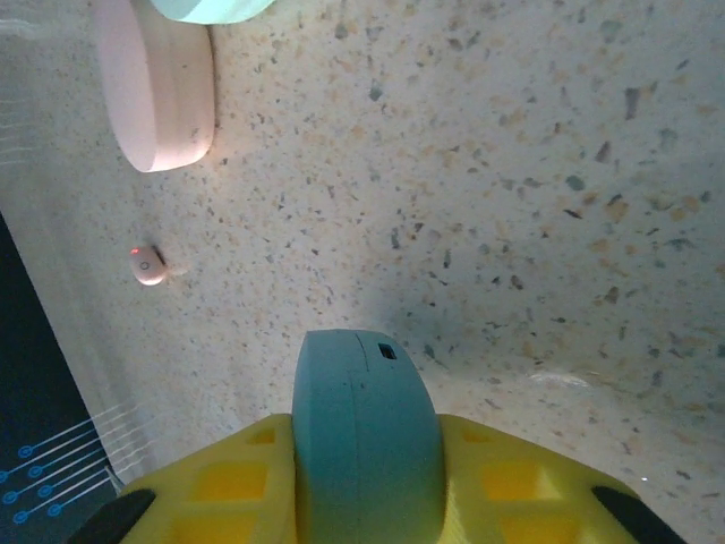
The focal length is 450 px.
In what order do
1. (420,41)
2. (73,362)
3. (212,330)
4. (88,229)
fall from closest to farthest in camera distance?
(420,41), (212,330), (88,229), (73,362)

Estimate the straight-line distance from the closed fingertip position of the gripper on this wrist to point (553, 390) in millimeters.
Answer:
42

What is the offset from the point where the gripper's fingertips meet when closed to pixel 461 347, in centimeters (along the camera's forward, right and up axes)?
(1.9, 2.3, 1.7)

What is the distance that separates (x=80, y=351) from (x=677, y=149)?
0.618 meters

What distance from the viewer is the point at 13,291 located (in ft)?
2.230

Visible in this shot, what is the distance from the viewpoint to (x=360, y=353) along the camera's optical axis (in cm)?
9.0

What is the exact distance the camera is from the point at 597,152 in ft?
0.250

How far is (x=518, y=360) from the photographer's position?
10.2cm

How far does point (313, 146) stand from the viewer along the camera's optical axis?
0.126 m

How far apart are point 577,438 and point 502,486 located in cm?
4.5

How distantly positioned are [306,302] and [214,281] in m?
0.067

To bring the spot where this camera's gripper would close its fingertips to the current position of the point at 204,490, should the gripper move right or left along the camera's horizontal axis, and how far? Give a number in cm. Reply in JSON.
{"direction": "left", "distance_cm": 2.7}

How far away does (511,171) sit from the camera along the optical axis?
88 mm

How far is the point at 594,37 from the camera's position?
0.233 ft

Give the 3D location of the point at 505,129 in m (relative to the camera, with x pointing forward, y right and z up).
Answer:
(0.086, 0.028, 0.029)

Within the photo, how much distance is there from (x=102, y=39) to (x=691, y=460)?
0.191m

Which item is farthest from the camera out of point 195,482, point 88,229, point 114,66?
point 88,229

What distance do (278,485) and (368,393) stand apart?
2.1cm

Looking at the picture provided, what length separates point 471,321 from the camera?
107mm

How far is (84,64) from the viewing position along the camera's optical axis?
0.225 meters

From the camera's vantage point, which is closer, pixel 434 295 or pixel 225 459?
pixel 225 459

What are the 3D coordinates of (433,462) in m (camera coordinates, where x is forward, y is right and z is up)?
(0.076, 0.012, -0.032)

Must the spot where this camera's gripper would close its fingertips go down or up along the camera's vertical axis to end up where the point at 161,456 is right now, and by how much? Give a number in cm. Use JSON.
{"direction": "down", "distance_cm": 13.3}

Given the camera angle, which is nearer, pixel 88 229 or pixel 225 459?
pixel 225 459

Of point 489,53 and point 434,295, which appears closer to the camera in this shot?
point 489,53

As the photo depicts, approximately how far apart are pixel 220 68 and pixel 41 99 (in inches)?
9.32

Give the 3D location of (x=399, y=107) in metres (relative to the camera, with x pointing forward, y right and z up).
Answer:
(0.102, 0.008, 0.039)
